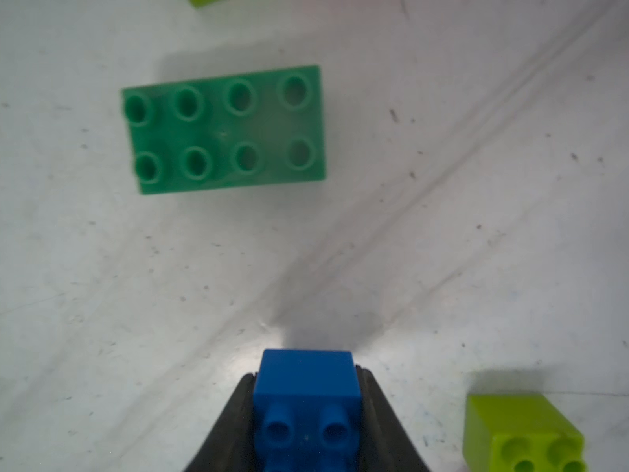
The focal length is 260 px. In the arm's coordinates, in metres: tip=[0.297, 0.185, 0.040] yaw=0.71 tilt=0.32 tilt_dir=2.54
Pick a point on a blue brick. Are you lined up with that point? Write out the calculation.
Blue brick: pixel (306, 392)
Spot straight below the gripper: (307, 386)
Error right in the picture ≈ 0.001 m
Error up in the picture ≈ 0.009 m (as if seen from straight overhead; perspective puts the point's pixel below the landing spot)
Picture right, in the arm's axes = (cos(yaw), sin(yaw)) = (cos(0.71), sin(0.71)) = (0.758, 0.652)
Picture up, in the arm's axes = (-sin(yaw), cos(yaw)) = (-0.652, 0.758)
Move = error right * picture right + error up * picture up = 0.001 * (0.758, 0.652) + 0.009 * (-0.652, 0.758) = (-0.005, 0.007) m
Target = tip + move = (0.297, 0.185) + (-0.005, 0.007) = (0.292, 0.192) m
Length of the move = sqrt((-0.005)^2 + 0.007^2) = 0.009 m
Lined up (within 0.02 m)? 0.009 < 0.02, so yes
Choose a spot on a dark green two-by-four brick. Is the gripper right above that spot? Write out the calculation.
Dark green two-by-four brick: pixel (224, 128)
Spot straight below the gripper: (307, 386)
Error right in the picture ≈ -0.026 m
Error up in the picture ≈ 0.083 m
Picture right, in the arm's axes = (cos(yaw), sin(yaw)) = (cos(0.71), sin(0.71)) = (0.758, 0.652)
Picture up, in the arm's axes = (-sin(yaw), cos(yaw)) = (-0.652, 0.758)
Move = error right * picture right + error up * picture up = -0.026 * (0.758, 0.652) + 0.083 * (-0.652, 0.758) = (-0.074, 0.046) m
Target = tip + move = (0.297, 0.185) + (-0.074, 0.046) = (0.223, 0.231) m
Length of the move = sqrt((-0.074)^2 + 0.046^2) = 0.087 m
Lined up (within 0.02 m)? 0.087 >= 0.02, so no
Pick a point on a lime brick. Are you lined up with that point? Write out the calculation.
Lime brick: pixel (522, 433)
Spot straight below the gripper: (307, 386)
Error right in the picture ≈ 0.081 m
Error up in the picture ≈ -0.018 m
Picture right, in the arm's axes = (cos(yaw), sin(yaw)) = (cos(0.71), sin(0.71)) = (0.758, 0.652)
Picture up, in the arm's axes = (-sin(yaw), cos(yaw)) = (-0.652, 0.758)
Move = error right * picture right + error up * picture up = 0.081 * (0.758, 0.652) + (-0.018) * (-0.652, 0.758) = (0.073, 0.039) m
Target = tip + move = (0.297, 0.185) + (0.073, 0.039) = (0.370, 0.224) m
Length of the move = sqrt(0.073^2 + 0.039^2) = 0.083 m
Lined up (within 0.02 m)? 0.083 >= 0.02, so no
